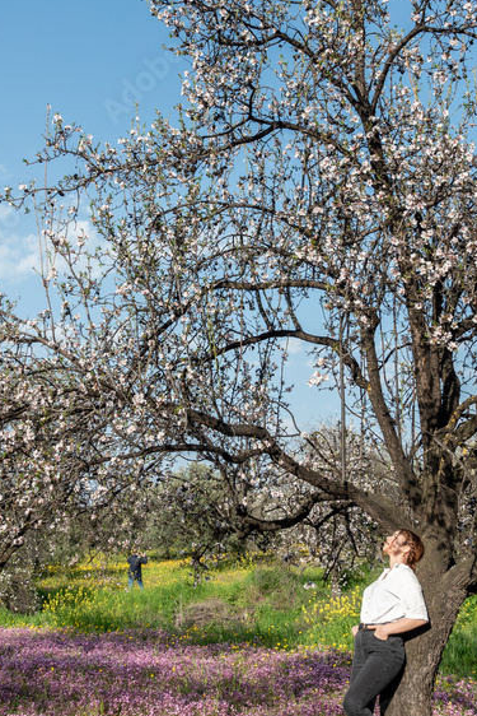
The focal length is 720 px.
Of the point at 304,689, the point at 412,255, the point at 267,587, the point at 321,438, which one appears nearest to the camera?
the point at 412,255

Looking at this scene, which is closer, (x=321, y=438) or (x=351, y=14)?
(x=351, y=14)

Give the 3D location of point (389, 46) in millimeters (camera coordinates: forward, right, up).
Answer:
(8713, 1898, 3903)

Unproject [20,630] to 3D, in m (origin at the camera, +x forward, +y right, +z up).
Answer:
(23.06, -6.79, -8.44)

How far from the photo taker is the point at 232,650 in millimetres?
17379

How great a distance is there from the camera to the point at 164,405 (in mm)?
8154

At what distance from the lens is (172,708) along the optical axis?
11491 mm

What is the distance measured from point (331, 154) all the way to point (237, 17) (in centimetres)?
237

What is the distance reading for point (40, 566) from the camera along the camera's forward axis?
104ft

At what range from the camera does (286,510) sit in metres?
10.8

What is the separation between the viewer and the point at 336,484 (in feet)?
28.5

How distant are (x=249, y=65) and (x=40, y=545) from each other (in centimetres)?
1678

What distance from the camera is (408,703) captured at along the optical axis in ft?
27.4

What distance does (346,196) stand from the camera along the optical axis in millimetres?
8464

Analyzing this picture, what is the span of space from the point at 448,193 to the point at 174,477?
471 centimetres

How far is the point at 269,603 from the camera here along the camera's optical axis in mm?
24962

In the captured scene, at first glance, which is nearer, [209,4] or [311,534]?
[209,4]

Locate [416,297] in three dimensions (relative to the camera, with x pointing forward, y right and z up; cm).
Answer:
(816, 205, 70)

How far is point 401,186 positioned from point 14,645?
1536 cm

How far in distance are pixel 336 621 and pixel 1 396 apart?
49.3 ft

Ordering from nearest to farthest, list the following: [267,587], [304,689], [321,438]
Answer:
[321,438], [304,689], [267,587]

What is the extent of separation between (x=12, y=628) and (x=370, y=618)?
19.5 meters

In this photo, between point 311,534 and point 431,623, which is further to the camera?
point 311,534
